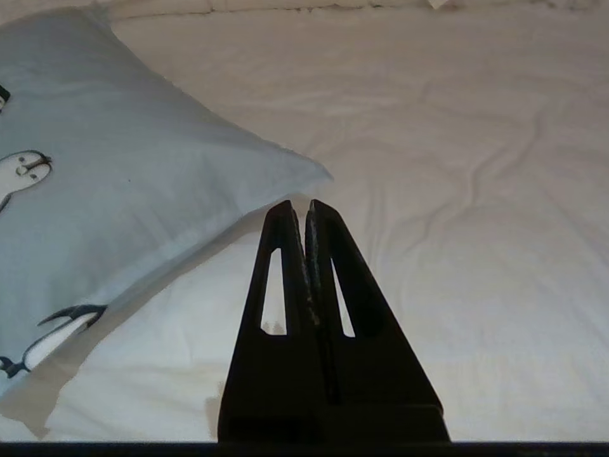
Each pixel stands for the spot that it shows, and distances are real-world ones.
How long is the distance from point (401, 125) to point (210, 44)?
1.612 feet

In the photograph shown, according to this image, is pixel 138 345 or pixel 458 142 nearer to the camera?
pixel 138 345

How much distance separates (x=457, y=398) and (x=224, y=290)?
0.242 m

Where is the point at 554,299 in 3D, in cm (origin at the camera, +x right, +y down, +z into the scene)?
(25.1, 7.2, 42.8)

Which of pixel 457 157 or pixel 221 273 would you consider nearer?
pixel 221 273

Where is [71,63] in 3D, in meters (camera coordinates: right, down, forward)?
(-0.247, -0.175, 0.412)

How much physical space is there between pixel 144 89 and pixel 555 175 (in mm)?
528

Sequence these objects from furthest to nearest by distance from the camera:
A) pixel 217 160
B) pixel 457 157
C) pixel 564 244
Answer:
pixel 457 157, pixel 564 244, pixel 217 160

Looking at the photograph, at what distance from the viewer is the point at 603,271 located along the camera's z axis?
1.483 ft

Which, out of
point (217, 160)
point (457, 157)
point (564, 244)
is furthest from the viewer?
point (457, 157)

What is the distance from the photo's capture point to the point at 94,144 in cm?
33.8

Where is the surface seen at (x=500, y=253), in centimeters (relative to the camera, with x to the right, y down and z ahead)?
(21.2, 2.8, 46.0)

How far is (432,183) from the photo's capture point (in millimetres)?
544

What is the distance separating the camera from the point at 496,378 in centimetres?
38.9

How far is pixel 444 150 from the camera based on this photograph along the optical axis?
1.985 ft

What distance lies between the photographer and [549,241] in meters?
0.476

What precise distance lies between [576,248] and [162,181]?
447 mm

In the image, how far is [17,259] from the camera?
0.957ft

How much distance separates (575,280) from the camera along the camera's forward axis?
44.3cm

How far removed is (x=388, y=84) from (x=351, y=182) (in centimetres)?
31.7

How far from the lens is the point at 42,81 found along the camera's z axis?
382mm

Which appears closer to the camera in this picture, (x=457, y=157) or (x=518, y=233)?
(x=518, y=233)

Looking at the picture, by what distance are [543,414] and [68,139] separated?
48.5cm
